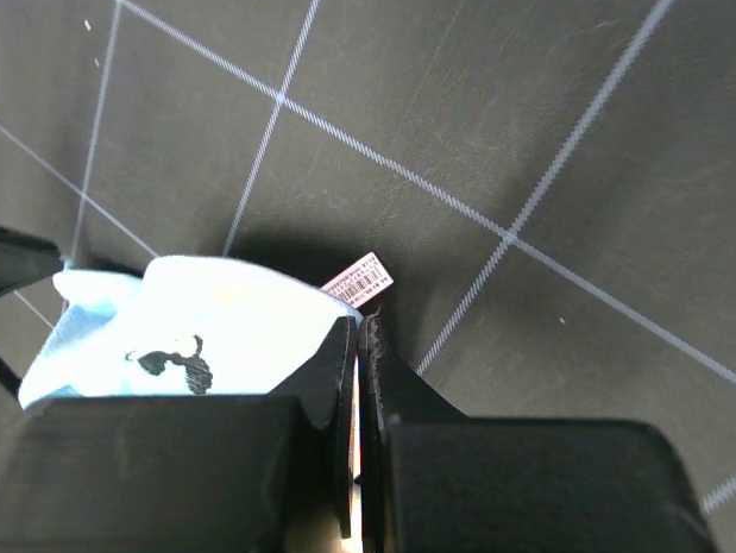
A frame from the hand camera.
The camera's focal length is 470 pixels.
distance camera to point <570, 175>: 15.1cm
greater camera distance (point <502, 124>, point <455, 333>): point <455, 333>
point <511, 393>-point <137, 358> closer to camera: point <511, 393>
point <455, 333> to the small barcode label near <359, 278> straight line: 4.5cm
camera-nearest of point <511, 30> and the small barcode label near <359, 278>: point <511, 30>
